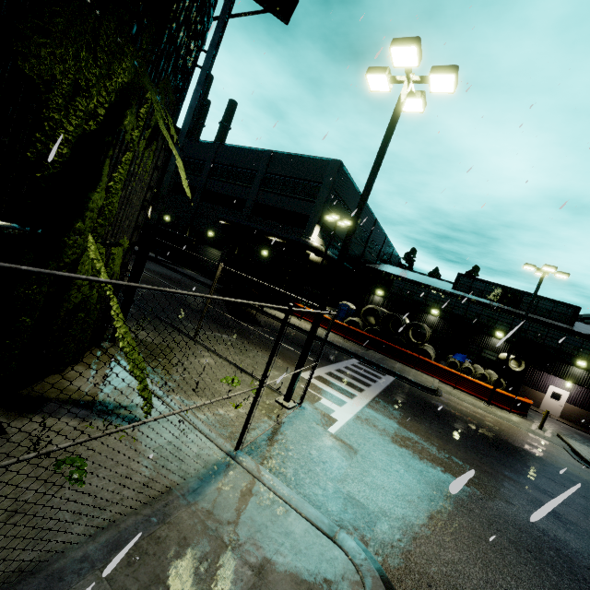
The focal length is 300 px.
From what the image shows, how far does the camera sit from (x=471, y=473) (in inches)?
36.4

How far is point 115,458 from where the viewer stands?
446cm

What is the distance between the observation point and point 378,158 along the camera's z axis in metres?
8.30

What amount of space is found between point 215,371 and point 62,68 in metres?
7.61

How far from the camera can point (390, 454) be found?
332 inches

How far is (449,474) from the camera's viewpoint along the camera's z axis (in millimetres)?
8562

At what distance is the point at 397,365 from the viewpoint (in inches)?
864

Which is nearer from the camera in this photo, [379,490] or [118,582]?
[118,582]

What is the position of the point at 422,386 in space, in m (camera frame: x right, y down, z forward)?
(7.87, 5.66, 18.19)

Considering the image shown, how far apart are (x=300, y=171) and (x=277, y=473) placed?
92.6ft

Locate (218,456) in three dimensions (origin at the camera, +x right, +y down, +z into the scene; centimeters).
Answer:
(-139, 292, 532)

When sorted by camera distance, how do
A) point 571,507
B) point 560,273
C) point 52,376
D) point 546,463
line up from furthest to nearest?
point 560,273
point 546,463
point 571,507
point 52,376

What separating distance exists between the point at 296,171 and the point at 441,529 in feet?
95.7

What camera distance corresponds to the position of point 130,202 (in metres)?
6.48

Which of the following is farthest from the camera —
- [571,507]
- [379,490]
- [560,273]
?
[560,273]

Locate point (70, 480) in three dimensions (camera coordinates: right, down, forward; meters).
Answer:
(-2.89, 2.39, 3.80)

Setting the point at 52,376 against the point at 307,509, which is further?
the point at 52,376

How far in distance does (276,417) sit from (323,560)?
153 inches

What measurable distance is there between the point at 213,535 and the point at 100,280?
141 inches

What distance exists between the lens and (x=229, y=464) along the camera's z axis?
5242 millimetres

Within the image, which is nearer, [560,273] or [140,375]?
[140,375]

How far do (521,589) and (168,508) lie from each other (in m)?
6.34

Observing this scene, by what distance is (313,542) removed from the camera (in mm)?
4305
